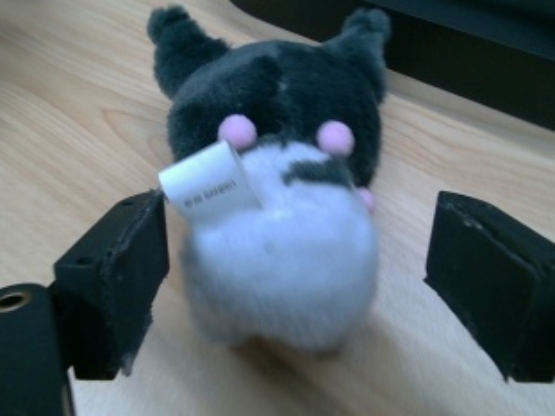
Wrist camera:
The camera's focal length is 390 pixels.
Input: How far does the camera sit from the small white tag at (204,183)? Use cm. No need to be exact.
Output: 8
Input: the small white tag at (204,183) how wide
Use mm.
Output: 17
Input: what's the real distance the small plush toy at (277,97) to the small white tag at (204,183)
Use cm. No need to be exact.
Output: 4
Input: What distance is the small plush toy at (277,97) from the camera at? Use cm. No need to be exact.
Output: 11
